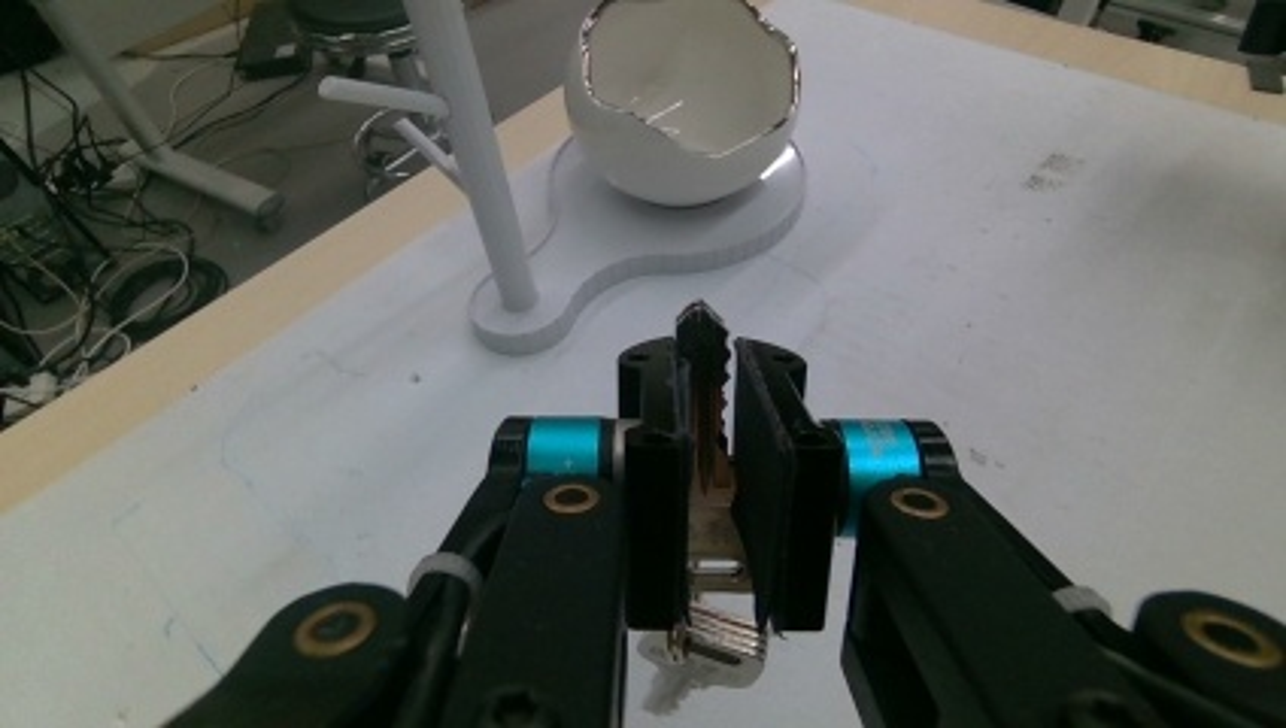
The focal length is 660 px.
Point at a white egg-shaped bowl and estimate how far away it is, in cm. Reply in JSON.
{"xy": [680, 89], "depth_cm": 41.7}
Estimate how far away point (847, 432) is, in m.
0.09
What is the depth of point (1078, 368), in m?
0.33
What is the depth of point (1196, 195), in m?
0.41
